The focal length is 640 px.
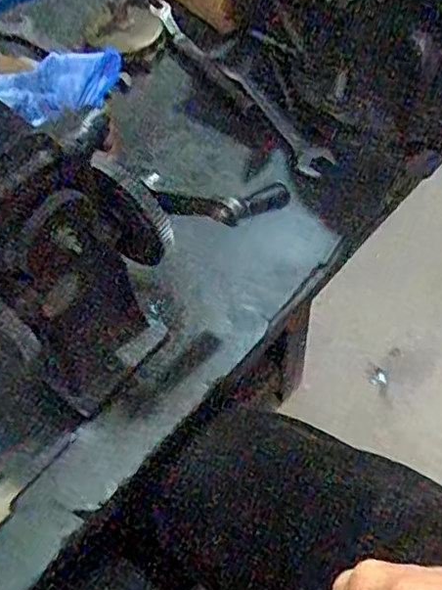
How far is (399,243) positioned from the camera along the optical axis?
118.3 centimetres

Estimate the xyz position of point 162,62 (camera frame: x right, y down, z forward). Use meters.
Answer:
(-0.057, -0.228, 0.623)

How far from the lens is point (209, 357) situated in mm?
453

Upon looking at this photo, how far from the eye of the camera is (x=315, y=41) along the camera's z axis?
55.1 cm

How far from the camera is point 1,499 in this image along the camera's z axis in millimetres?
383

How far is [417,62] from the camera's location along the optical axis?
1.663ft

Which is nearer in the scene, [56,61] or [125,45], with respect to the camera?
[56,61]

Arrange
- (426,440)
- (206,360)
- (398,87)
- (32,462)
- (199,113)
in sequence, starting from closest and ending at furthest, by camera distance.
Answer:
(32,462)
(206,360)
(398,87)
(199,113)
(426,440)

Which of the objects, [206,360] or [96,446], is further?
[206,360]

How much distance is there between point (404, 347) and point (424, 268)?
6.86 inches

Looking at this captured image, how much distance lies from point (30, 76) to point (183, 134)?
5.48 inches

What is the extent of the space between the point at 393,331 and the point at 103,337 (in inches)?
31.46

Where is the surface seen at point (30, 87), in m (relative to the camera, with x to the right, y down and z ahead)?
(-0.162, -0.177, 0.545)

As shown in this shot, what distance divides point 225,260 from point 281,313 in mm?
57

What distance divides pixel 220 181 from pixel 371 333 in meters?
0.659

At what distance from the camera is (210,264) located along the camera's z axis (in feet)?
1.529

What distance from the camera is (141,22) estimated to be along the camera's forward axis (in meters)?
0.628

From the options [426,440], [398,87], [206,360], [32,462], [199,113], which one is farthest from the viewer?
[426,440]

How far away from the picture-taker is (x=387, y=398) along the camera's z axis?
1.086 metres

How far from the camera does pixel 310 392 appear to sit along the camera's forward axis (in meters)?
1.079

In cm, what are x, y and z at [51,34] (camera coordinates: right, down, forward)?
(-17.1, -26.3, 64.7)

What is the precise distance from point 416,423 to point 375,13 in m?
0.755

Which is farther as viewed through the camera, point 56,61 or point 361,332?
point 361,332
